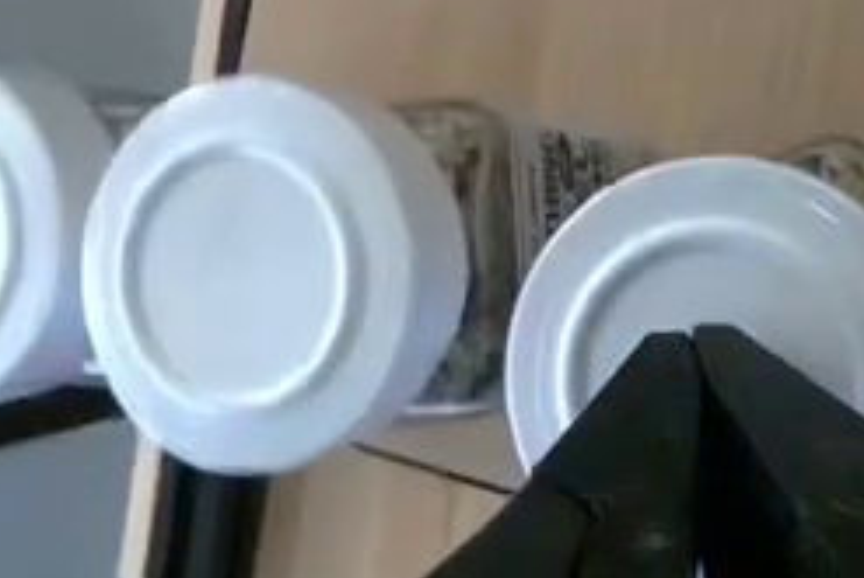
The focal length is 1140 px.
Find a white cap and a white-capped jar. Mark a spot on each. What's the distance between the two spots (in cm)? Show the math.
White cap: pixel (274, 243), depth ≈ 11.9 cm
White-capped jar: pixel (722, 239), depth ≈ 11.1 cm
Gap in the image plane ≈ 4.6 cm
Depth gap = 11.9 - 11.1 = 0.8 cm
Distance = √(gap in the image plane² + depth gap²) = √(4.6² + 0.8²) = 4.7 cm
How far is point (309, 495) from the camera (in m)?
0.290
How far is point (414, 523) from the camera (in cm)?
28.1
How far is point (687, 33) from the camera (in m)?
0.216
